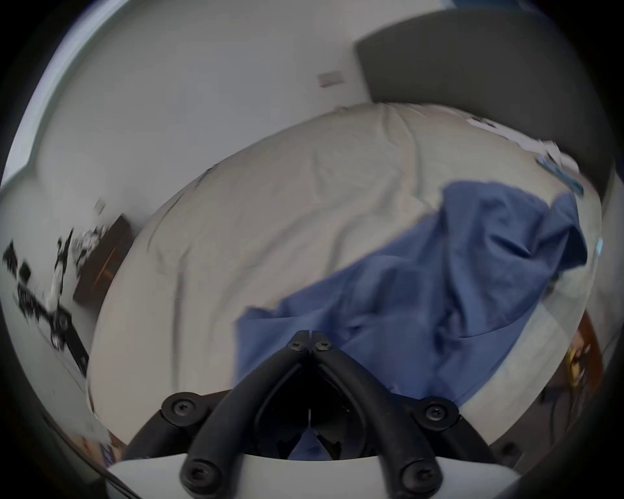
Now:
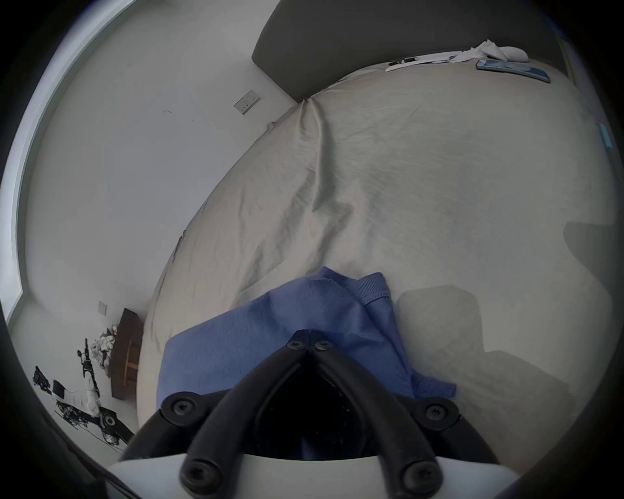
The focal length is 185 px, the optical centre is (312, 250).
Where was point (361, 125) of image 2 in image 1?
[444, 158]
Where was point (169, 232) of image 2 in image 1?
[201, 159]
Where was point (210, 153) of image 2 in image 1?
[275, 106]
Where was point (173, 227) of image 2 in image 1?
[207, 157]
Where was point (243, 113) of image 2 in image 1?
[321, 86]
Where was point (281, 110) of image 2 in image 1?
[356, 101]
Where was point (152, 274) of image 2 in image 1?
[165, 192]
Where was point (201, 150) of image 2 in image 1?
[268, 100]
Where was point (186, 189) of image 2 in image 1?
[237, 128]
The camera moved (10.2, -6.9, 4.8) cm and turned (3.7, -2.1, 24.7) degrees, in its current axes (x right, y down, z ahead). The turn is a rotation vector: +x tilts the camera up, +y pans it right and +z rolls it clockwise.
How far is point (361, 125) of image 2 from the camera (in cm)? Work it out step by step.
Match in image 1: (444, 158)
Lens distortion: too large to triangulate
Depth by eye ≈ 23.4 cm
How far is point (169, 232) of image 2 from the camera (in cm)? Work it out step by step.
Match in image 1: (201, 159)
Lens distortion: too large to triangulate
Depth by eye ≈ 107.6 cm
